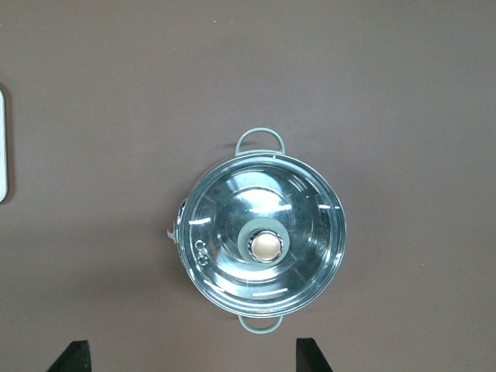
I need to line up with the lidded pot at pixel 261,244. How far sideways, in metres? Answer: For the lidded pot at pixel 261,244: 0.073 m right.
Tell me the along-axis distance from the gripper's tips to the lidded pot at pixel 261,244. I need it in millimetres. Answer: Approx. 298 mm.
